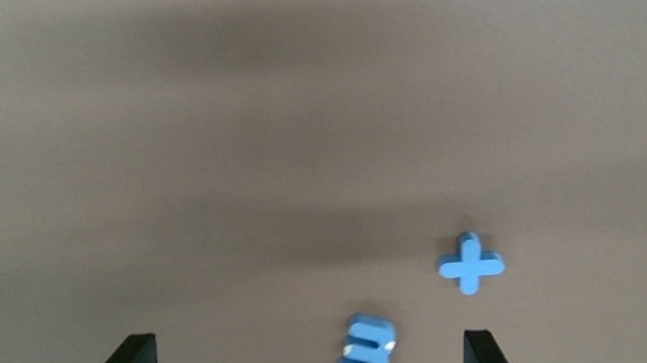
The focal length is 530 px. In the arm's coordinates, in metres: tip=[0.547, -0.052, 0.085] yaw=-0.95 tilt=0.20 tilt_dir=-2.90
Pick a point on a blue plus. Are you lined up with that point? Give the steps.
Blue plus: pixel (469, 264)
Spot straight below the gripper: (334, 219)
Gap right in the picture ≈ 0.064 m
Gap up in the picture ≈ -0.020 m
Picture right, in the arm's axes = (cos(yaw), sin(yaw)) = (cos(-0.95), sin(-0.95)) = (0.582, -0.813)
Picture up, in the arm's axes = (-sin(yaw), cos(yaw)) = (0.813, 0.582)
Move = gap right * picture right + gap up * picture up = 0.064 * (0.582, -0.813) + (-0.020) * (0.813, 0.582) = (0.021, -0.064) m
Goal = tip + move = (0.547, -0.052) + (0.021, -0.064) = (0.568, -0.116) m
Length of the move = sqrt(0.021^2 + (-0.064)^2) = 0.067 m
Lined up (within 0.02 m)? 0.067 >= 0.02, so no
